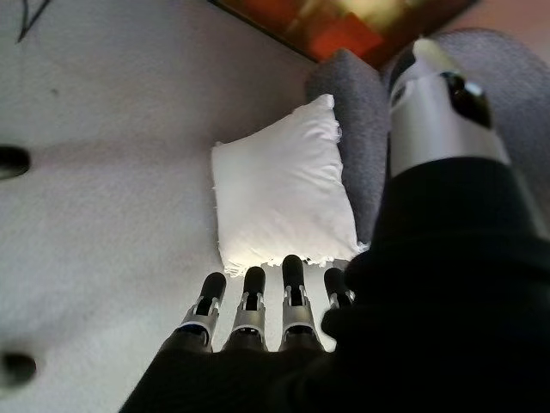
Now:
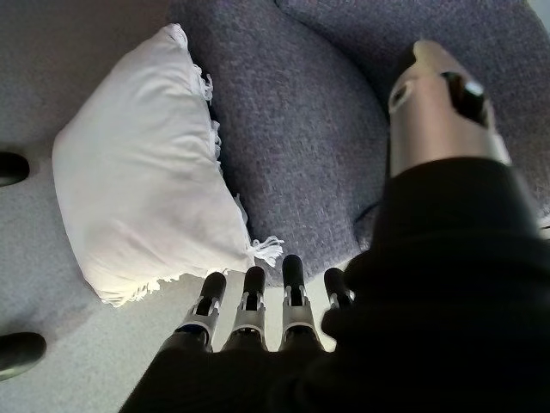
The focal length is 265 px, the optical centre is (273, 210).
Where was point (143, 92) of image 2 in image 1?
[306, 134]
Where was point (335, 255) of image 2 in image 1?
hidden
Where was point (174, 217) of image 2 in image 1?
[315, 216]
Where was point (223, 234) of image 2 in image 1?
[345, 233]
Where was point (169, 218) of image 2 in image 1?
[312, 216]
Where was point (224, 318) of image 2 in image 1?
hidden
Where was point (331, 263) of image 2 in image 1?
hidden
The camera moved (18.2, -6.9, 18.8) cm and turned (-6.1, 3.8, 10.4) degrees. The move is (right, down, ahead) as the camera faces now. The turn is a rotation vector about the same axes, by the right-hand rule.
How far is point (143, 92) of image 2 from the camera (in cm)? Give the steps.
Match in image 1: (306, 134)
Lens distortion: small
With the camera's turn undone = (306, 134) rotated by (6.1, -3.8, -10.4) degrees = (272, 100)
Shift in x = 272 - 143 = 129 px
Pixels from centre = 272 - 273 = -1 px
Depth = (focal length * move right - pixels from centre * move ahead) / shift = (265 * 18.2 - (-1) * 18.8) / 129 = (4823 - (-18.8)) / 129 = 4841.8 / 129 = 37.5 cm
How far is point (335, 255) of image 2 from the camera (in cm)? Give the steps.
Match in image 1: hidden, so can't triangulate
Depth ~ 46.8 cm
